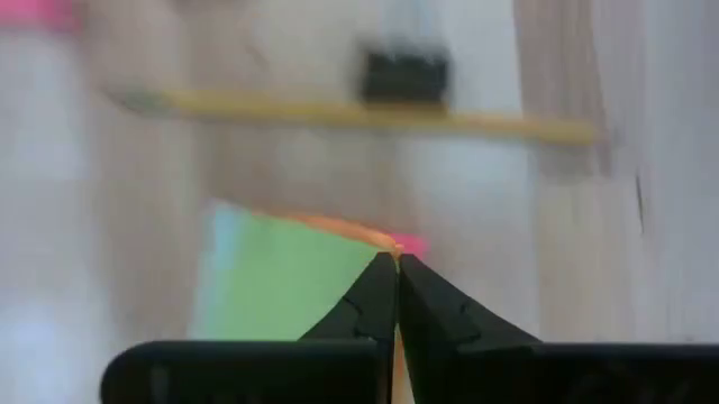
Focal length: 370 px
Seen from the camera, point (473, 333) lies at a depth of 6.1 centimetres.
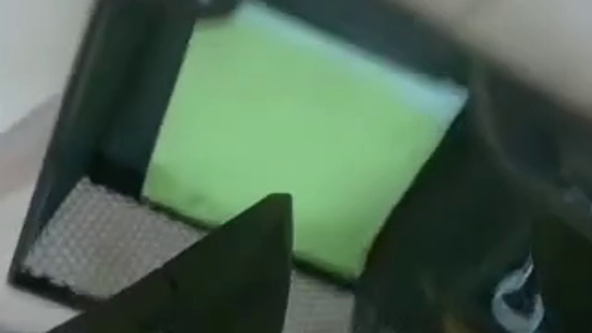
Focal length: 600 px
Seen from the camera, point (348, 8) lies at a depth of 15.8 centimetres.
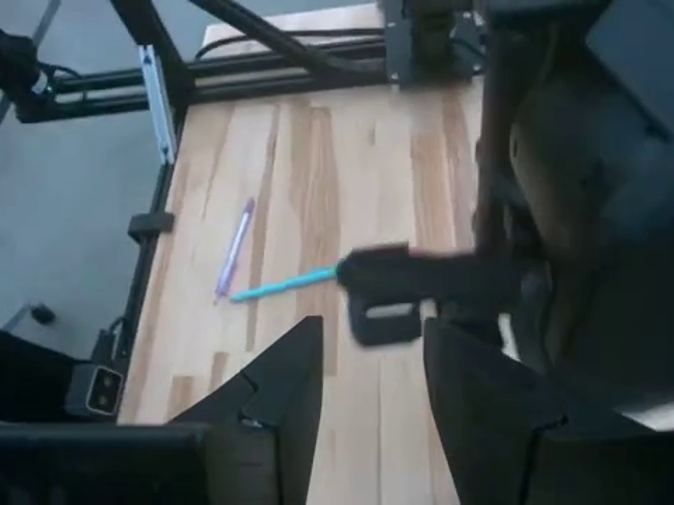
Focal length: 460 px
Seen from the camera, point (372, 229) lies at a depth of 53.4 centimetres.
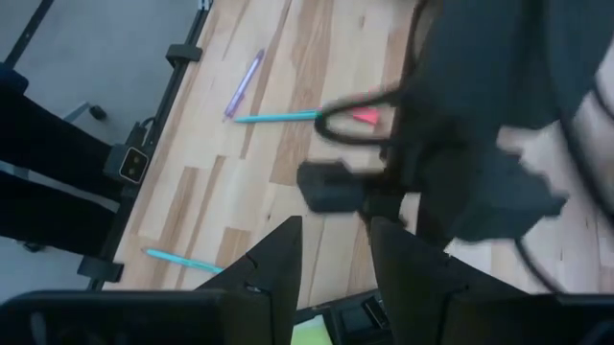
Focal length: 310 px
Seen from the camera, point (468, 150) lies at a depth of 17.1 centimetres.
